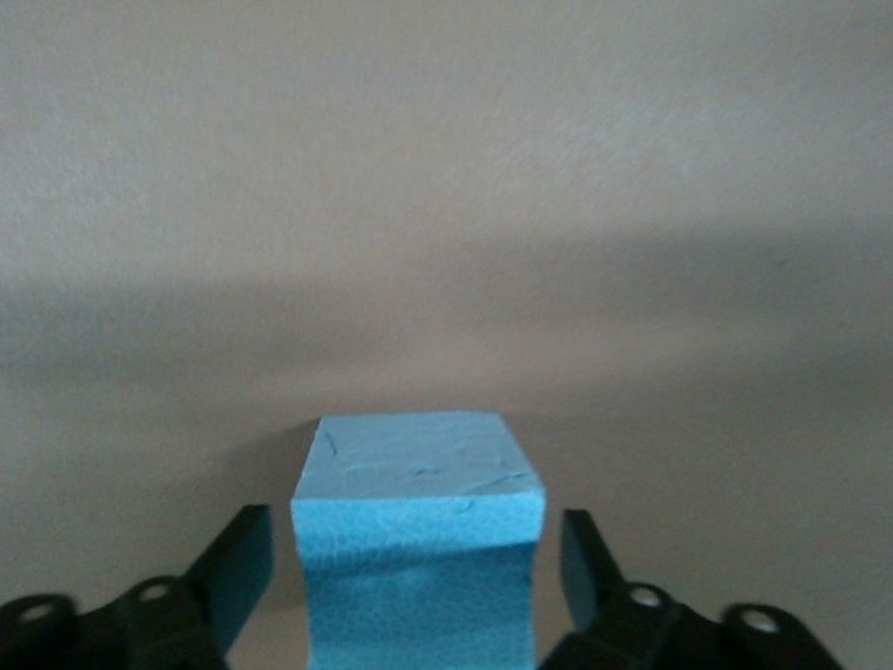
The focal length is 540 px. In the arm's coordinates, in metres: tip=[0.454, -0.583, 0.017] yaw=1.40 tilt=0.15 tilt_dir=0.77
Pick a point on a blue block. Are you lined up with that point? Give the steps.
Blue block: at (416, 508)
Spot straight below the gripper: (416, 545)
Gap right in the image ≈ -0.001 m
Gap up in the image ≈ 0.028 m
Image right, in the arm's axes = (cos(yaw), sin(yaw)) = (cos(1.40), sin(1.40)) = (0.170, 0.985)
Image up, in the arm's axes = (-sin(yaw), cos(yaw)) = (-0.985, 0.170)
Move = gap right × image right + gap up × image up = -0.001 × (0.170, 0.985) + 0.028 × (-0.985, 0.170) = (-0.028, 0.004) m
Goal = tip + move = (0.454, -0.583) + (-0.028, 0.004) = (0.426, -0.579) m
Distance to move = √((-0.028)² + 0.004²) = 0.028 m
Lined up (within 0.02 m)? 0.028 ≥ 0.02, so no
